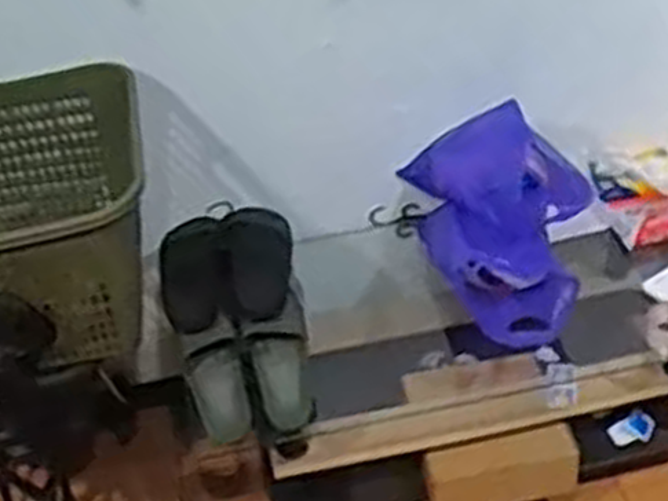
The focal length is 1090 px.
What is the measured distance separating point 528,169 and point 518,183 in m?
0.03

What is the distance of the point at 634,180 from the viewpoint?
79.91 inches

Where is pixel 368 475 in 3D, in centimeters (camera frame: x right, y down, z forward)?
(5.8, 38.0, 183.8)

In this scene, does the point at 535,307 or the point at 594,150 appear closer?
the point at 535,307

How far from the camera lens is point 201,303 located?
5.767 ft

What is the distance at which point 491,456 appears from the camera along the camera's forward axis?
1823 mm

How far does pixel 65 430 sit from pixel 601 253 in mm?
1028

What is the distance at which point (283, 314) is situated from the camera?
1751mm

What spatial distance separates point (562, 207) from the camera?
5.879 feet

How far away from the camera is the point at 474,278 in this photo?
182.9 cm

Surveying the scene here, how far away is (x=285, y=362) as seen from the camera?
1725 mm

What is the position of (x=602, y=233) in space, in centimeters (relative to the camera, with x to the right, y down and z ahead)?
(50.0, -3.2, 201.7)

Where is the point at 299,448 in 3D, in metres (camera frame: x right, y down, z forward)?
(-0.056, 0.321, 1.769)

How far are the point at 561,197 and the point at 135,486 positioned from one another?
1.02 meters

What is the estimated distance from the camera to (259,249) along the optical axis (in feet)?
5.63

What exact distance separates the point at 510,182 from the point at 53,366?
0.79 m

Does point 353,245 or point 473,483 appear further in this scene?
point 353,245

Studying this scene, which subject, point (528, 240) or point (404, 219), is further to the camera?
point (404, 219)

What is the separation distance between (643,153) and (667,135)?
0.206ft

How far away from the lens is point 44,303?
5.047ft

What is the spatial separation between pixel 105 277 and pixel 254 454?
2.254ft
